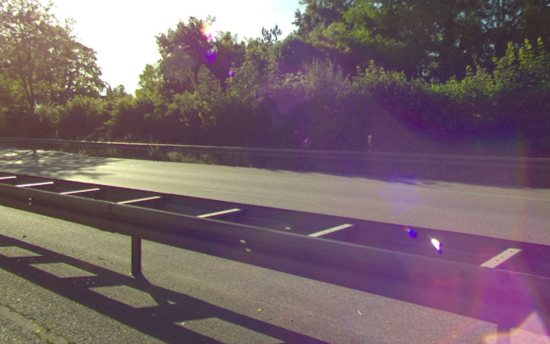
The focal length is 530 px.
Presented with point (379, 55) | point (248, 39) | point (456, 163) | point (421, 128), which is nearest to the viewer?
point (456, 163)

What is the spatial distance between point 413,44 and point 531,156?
64.2ft

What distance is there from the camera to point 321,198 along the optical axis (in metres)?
13.0

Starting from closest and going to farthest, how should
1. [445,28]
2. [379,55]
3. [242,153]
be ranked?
[242,153] → [379,55] → [445,28]

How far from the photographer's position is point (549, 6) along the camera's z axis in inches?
1450

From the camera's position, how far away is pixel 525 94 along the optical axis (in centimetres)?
1754

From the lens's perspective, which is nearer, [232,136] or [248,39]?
[232,136]

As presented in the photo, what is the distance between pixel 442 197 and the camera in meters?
12.7

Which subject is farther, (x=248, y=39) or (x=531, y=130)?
(x=248, y=39)

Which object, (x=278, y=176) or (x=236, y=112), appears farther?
(x=236, y=112)

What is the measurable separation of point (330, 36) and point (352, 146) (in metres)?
20.6

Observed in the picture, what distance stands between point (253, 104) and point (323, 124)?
4491 millimetres

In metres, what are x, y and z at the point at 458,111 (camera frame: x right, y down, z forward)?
(6.53, -2.08, 18.76)

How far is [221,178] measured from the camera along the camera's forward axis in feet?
58.7

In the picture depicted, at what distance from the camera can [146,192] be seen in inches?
562

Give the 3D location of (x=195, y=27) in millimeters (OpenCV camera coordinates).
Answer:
(-7263, -12702, 47451)

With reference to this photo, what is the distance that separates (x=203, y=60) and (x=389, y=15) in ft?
67.8

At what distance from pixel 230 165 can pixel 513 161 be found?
38.2 feet

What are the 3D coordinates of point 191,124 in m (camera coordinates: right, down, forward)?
(-4.40, -2.46, 28.22)

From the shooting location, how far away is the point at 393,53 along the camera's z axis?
3536 cm

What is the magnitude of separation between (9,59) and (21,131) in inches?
241

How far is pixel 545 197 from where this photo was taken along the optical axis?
12399 millimetres

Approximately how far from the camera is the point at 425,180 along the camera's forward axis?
16.5m
